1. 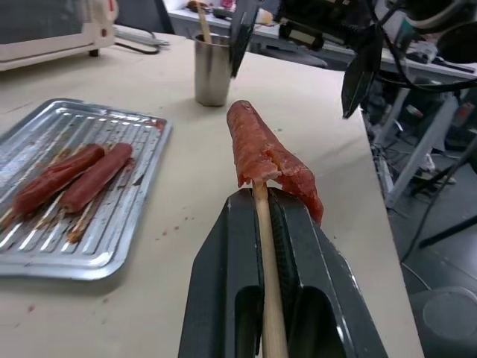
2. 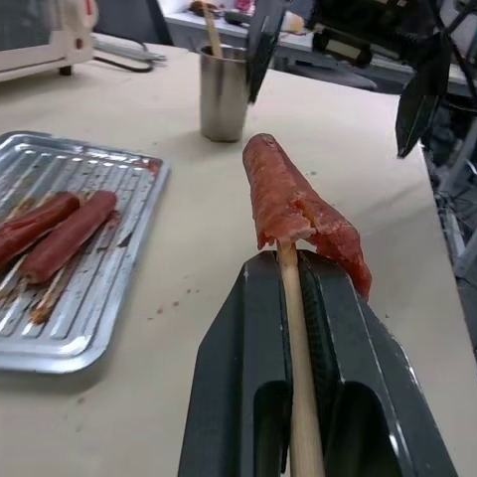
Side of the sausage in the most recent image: left.
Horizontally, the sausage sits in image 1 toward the left.
